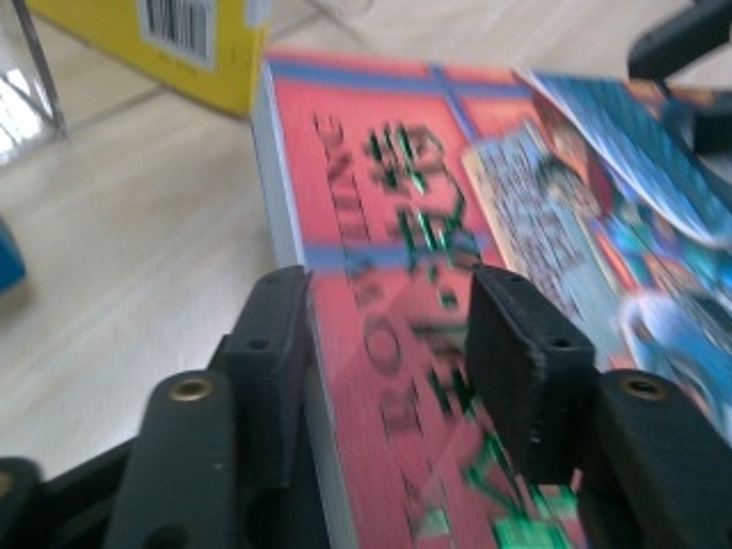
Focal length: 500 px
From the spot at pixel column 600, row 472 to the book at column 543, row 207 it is 9.1 centimeters.
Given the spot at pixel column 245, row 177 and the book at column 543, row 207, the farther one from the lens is the spot at pixel column 245, row 177.
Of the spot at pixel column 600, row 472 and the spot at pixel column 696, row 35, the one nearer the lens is the spot at pixel column 600, row 472.
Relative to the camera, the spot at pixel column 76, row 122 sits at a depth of 19.1 centimeters.
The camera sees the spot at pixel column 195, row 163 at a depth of 19.5 centimeters.
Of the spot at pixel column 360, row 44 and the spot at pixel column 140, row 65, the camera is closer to the spot at pixel column 140, row 65.
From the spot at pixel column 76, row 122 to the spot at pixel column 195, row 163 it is 5.0 centimeters.
